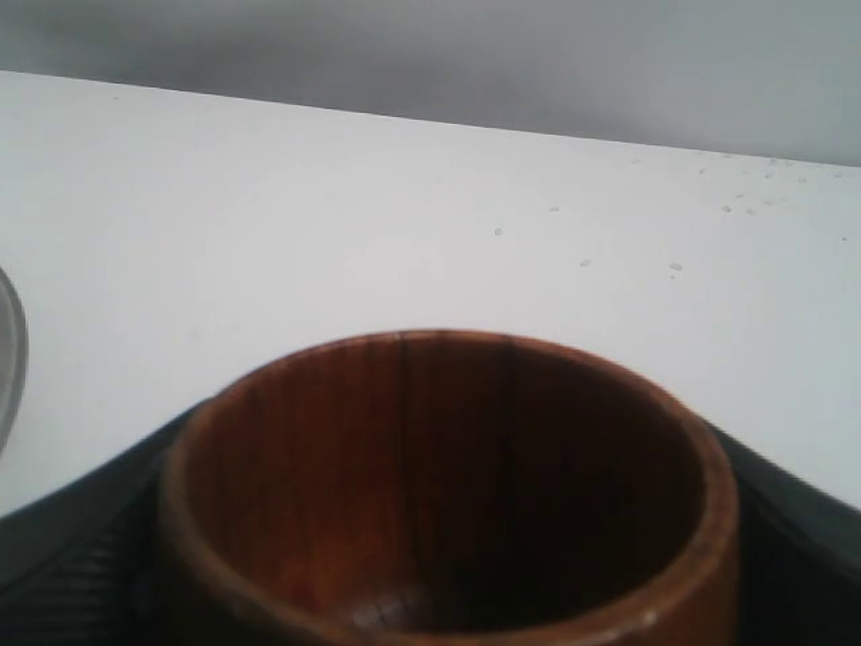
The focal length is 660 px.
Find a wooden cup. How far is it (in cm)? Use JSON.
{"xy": [408, 487], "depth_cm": 11.9}
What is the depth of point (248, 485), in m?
0.10
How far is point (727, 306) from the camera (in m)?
0.25
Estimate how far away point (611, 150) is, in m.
0.37
